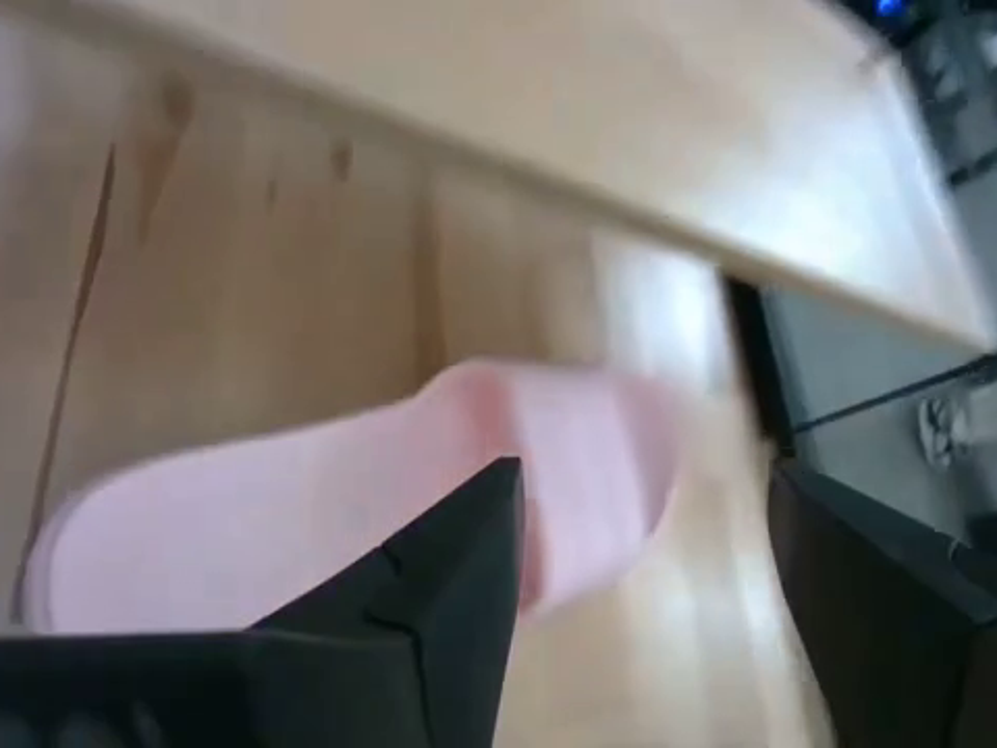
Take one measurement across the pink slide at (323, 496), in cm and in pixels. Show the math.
True size ≈ 21.7 cm
Edges: (58, 510), (675, 478)
Size in the image = sqrt((675 - 58)^2 + (510 - 478)^2) = 618 px
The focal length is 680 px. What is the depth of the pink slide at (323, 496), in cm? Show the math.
Depth = focal length * true size / size in the image = 680 * 21.7 / 618 = 23.9 cm
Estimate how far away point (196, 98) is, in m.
0.274
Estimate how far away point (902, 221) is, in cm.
30.2
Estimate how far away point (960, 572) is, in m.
0.069
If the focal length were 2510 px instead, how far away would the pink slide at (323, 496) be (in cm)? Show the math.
Depth = focal length * true size / size in the image = 2510 * 21.7 / 618 = 88.1 cm
